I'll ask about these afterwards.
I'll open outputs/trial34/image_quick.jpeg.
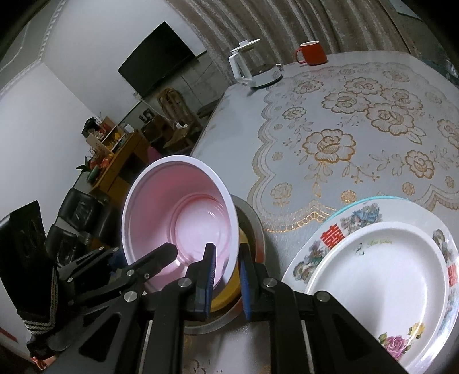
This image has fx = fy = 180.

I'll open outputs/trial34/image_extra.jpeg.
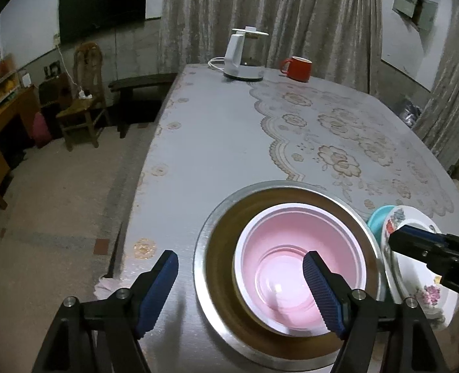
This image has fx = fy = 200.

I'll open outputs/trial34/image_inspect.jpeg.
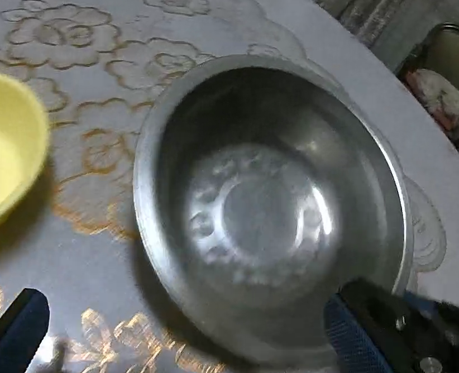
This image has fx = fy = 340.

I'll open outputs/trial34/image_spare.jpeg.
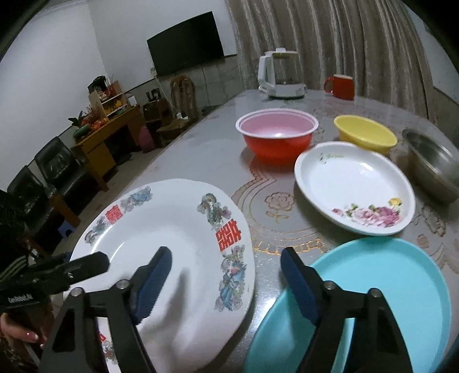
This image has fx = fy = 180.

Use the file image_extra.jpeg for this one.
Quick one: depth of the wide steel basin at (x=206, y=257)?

0.5 feet

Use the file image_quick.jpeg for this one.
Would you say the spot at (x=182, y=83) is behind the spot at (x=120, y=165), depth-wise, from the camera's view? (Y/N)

N

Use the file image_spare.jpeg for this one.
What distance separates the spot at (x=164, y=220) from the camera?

0.6 feet

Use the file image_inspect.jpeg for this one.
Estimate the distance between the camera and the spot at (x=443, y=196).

1.2 feet

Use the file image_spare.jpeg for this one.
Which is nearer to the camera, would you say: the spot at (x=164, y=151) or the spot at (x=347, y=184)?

the spot at (x=347, y=184)

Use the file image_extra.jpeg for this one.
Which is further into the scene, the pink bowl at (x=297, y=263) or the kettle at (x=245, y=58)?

the kettle

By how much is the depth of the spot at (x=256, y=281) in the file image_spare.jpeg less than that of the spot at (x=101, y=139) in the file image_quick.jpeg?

7.2 feet

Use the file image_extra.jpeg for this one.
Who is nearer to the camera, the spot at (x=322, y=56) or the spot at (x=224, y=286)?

the spot at (x=224, y=286)

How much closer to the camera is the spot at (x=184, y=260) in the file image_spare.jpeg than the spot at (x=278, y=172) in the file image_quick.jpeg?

0.4 feet

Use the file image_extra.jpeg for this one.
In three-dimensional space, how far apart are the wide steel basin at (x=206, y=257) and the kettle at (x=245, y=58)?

2.0 feet

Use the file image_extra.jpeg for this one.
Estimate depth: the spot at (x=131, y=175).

4.5 feet

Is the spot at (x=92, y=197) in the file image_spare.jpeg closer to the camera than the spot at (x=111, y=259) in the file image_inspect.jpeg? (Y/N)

N

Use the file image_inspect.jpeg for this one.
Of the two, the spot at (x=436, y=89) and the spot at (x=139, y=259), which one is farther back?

the spot at (x=436, y=89)

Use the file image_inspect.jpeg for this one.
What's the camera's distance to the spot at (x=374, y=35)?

6.8 feet

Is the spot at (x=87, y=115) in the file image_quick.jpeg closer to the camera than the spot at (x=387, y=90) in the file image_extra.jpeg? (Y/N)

N

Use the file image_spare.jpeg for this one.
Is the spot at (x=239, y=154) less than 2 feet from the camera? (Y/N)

Y

